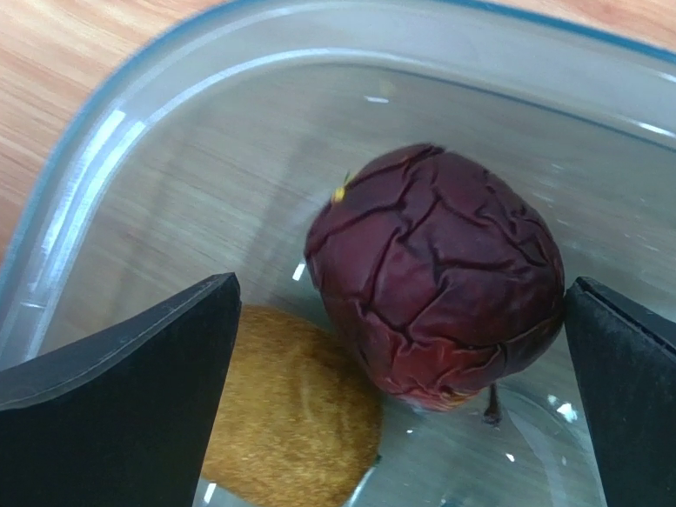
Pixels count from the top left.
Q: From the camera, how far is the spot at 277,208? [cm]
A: ~20.6 cm
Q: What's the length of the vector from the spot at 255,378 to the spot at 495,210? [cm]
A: ~8.0 cm
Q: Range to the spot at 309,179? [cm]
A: ~20.3 cm
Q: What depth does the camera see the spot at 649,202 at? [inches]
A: ~6.7 in
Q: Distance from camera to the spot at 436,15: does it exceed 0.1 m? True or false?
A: True
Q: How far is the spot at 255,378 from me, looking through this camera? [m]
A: ~0.159 m
